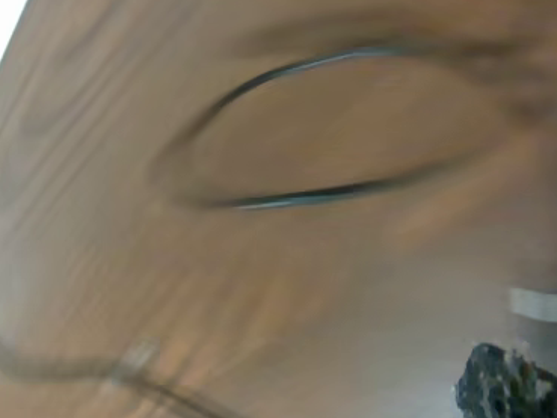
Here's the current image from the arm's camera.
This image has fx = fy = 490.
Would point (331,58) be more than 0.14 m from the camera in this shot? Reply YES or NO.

YES

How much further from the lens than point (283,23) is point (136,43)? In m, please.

0.058 m

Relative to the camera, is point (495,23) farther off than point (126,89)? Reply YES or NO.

NO

